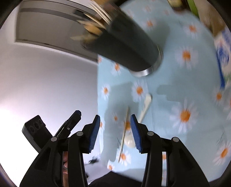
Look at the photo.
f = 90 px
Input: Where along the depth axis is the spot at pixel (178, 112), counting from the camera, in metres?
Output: About 0.152 metres.
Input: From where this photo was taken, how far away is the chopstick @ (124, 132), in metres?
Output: It's 0.252 metres away.
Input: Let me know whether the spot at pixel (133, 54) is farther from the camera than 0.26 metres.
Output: nope
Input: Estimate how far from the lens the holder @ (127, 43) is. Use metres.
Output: About 0.134 metres.
